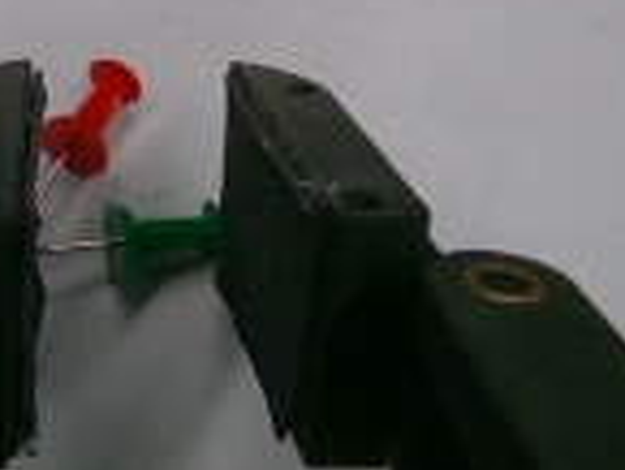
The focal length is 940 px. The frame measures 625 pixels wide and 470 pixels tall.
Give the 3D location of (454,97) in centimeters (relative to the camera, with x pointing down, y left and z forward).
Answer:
(-1.9, -1.8, 13.5)

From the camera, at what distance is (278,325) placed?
0.279ft

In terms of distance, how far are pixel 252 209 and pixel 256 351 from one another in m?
0.014

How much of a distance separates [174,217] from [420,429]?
4.6 centimetres

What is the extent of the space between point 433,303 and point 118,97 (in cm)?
5.8

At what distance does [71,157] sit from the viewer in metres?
0.111

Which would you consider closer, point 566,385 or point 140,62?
point 566,385

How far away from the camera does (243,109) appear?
0.297ft

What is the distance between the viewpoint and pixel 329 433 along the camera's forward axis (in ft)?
0.274

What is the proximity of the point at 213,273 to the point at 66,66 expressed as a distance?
0.033 meters

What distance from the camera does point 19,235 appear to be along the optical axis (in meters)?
0.069

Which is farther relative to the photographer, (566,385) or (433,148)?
(433,148)

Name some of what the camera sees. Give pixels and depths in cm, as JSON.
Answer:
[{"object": "red push pin", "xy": [88, 118], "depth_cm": 11.2}, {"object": "green push pin", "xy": [157, 239], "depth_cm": 10.8}]

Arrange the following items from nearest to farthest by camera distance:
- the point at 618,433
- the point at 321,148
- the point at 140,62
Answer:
the point at 618,433 < the point at 321,148 < the point at 140,62

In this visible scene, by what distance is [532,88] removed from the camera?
139 mm

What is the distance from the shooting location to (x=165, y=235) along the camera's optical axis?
0.355 feet

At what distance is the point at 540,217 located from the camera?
0.130 m

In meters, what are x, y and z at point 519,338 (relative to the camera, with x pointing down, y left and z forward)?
(0.007, -0.013, 0.070)
